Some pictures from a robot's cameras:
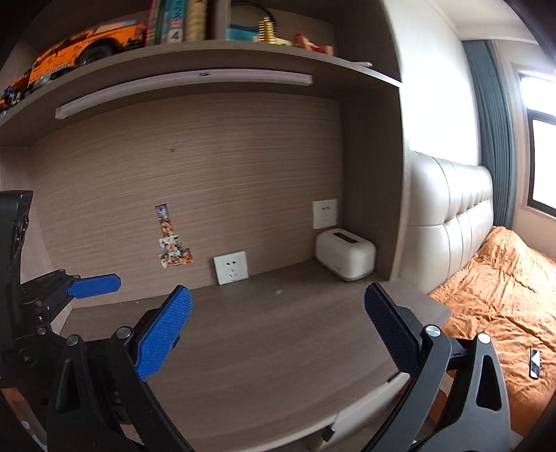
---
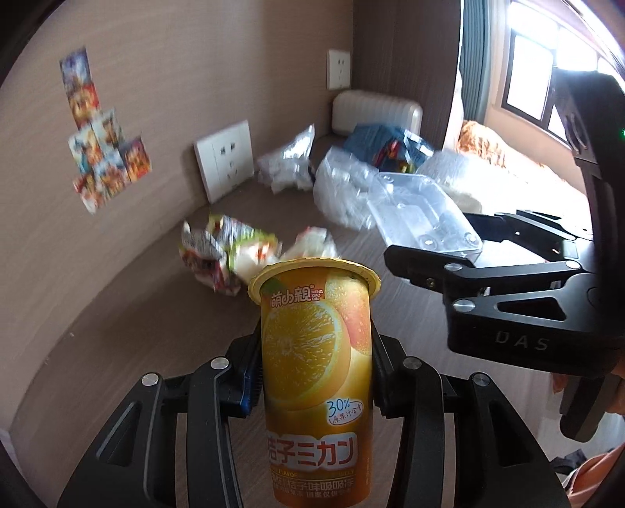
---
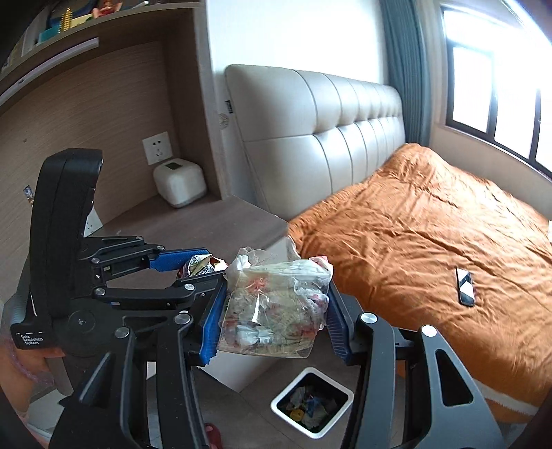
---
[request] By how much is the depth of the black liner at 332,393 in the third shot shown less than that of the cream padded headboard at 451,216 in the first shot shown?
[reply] 0.137 metres
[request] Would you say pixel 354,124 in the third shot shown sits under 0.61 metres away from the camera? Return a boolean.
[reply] false
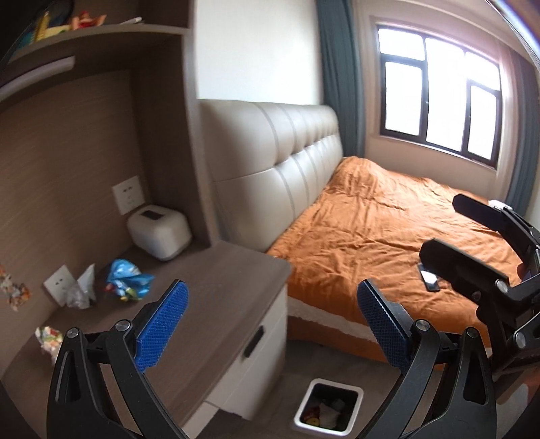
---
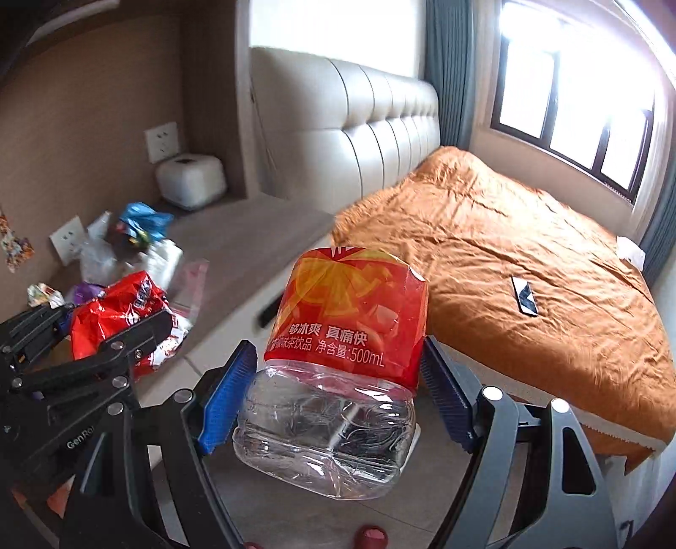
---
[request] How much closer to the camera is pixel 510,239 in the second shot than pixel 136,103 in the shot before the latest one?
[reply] 0.256 metres
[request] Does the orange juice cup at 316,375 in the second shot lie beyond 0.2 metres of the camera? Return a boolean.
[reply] false
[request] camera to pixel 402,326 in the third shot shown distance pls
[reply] 0.512 metres
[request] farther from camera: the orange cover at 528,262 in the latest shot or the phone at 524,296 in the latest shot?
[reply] the orange cover
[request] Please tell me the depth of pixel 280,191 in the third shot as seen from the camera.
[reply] 0.720 metres
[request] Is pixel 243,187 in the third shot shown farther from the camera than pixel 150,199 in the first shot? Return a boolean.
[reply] true
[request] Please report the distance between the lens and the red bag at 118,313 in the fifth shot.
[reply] 0.101 metres
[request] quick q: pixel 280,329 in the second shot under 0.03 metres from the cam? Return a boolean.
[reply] false
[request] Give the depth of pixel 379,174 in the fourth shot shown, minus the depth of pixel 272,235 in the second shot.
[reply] 1.280 metres
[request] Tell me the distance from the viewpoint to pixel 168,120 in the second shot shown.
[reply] 0.185 metres
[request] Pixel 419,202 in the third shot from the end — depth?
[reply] 0.907 metres
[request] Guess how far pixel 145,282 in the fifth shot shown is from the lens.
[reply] 0.115 metres
